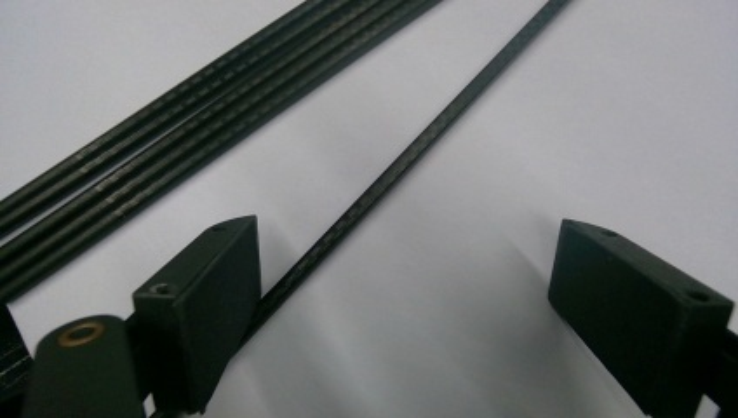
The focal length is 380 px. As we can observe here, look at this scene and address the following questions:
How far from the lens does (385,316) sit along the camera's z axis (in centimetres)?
11.1

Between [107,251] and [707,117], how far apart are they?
0.199 meters

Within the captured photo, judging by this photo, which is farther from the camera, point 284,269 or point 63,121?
point 63,121

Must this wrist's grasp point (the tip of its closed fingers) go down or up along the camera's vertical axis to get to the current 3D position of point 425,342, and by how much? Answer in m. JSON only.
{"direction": "down", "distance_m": 0.032}

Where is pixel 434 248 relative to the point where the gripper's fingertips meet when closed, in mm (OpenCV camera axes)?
(11, 6, 4)

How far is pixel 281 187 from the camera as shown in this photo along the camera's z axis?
121 mm

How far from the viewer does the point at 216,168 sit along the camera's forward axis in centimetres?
12.3

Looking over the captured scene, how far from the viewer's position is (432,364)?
10.7 cm

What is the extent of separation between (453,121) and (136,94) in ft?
0.351

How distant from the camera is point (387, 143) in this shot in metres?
0.125

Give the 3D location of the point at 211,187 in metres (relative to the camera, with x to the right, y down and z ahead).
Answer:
(-0.050, -0.007, 0.121)

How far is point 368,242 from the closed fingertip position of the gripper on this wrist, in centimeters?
1.1

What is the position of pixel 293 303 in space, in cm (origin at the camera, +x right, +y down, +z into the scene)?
(-1.9, 2.4, 9.4)

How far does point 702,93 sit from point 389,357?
0.138m

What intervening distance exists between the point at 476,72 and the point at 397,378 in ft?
0.341

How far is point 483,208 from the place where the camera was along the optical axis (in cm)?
11.9

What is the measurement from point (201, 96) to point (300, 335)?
0.283ft

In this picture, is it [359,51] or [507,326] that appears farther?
[359,51]

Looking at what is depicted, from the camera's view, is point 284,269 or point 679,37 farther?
point 679,37

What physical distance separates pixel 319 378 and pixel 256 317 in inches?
0.82

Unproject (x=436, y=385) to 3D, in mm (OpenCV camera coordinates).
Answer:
(19, 50, 106)

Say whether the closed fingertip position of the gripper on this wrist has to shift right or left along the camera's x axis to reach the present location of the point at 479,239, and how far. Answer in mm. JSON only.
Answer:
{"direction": "right", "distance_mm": 25}

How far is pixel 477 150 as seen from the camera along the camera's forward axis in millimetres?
125

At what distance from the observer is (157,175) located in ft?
0.394

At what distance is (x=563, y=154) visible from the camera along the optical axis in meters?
0.124
